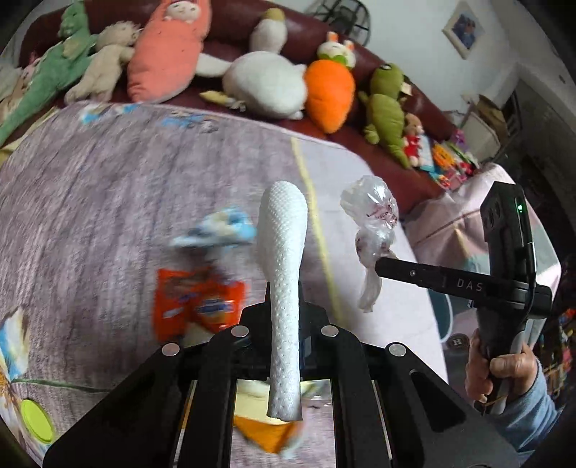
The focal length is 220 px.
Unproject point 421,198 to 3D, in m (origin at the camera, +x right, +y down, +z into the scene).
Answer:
(0.612, -0.160, 0.828)

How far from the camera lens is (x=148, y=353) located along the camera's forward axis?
0.16 metres

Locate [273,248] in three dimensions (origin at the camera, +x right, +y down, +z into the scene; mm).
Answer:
(-4, 7, 102)

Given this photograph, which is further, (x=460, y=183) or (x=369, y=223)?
(x=460, y=183)

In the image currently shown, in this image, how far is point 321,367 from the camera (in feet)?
0.21

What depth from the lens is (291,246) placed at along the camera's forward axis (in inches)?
4.11

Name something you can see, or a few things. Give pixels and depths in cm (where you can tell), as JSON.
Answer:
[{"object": "orange snack wrapper", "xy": [198, 302], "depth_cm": 19.0}, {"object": "blue-white wrapper", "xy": [219, 230]}, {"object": "green lid", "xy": [34, 421]}, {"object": "white paper towel", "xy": [284, 266], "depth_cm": 9.4}, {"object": "purple-grey cloth", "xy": [108, 187], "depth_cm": 24.2}]

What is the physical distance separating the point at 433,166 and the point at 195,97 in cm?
150.0

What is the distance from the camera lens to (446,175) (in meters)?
1.22

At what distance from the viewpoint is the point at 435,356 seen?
0.30 metres

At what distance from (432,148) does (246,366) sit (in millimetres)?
1779

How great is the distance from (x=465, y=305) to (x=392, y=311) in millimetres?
428

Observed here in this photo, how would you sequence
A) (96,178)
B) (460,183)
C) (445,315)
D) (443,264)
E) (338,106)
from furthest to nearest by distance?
(460,183) > (338,106) > (443,264) > (445,315) > (96,178)

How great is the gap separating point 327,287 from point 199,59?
0.85m

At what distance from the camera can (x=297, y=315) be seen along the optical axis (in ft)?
0.27

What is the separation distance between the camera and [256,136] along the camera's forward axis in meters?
0.45

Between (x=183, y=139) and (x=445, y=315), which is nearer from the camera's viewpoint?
(x=183, y=139)

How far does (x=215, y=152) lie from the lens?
369 millimetres
